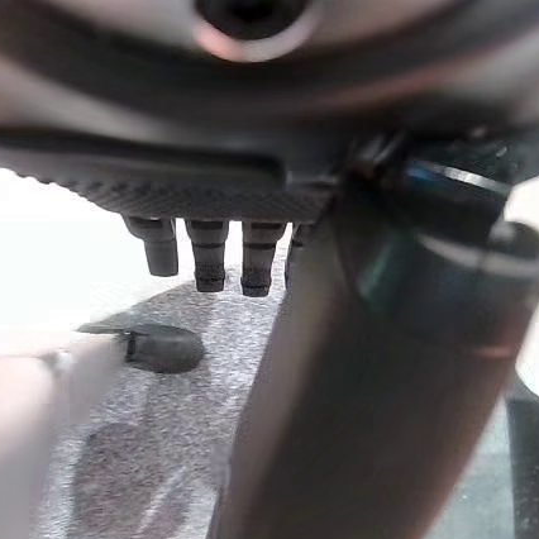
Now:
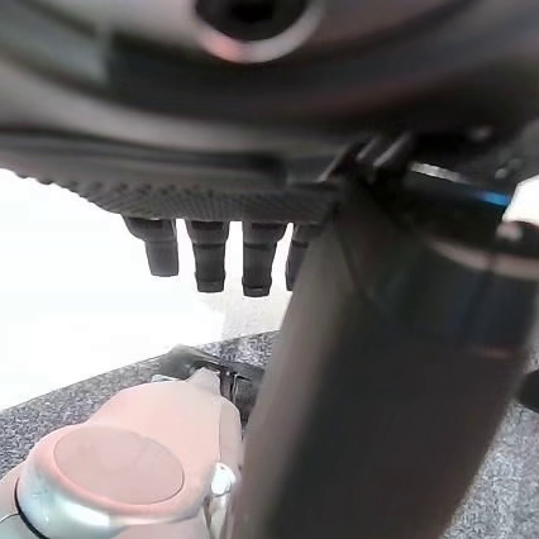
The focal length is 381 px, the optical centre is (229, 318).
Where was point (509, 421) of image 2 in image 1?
hidden
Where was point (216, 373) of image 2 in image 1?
[117, 336]
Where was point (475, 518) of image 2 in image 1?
hidden
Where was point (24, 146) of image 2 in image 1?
on the gripper
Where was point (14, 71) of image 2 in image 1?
on the gripper
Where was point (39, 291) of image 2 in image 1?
out of view
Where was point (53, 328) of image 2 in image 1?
out of view
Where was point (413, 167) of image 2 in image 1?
on the gripper
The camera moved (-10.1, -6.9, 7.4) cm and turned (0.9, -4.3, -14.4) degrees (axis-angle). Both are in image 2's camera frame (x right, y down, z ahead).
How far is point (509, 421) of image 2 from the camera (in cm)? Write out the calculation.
Same point in image 1: hidden, so can't triangulate
Estimated depth ≈ 52.8 cm
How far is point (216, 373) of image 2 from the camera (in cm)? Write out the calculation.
Same point in image 1: (117, 336)
Lens distortion: small
Corrected for the turn = (117, 336) rotated by (-0.9, 4.3, 14.4) degrees = (145, 317)
Parallax in x = 145 - 216 = -71 px
Pixels from centre = 145 - 229 = -84 px
Depth = (focal length × move right - pixels from centre × move ahead) / parallax = (381 × (-10.1) - (-84) × 7.4) / (-71) = (-3848.1 - (-621.6)) / (-71) = -3226.5 / (-71) = 45.4 cm
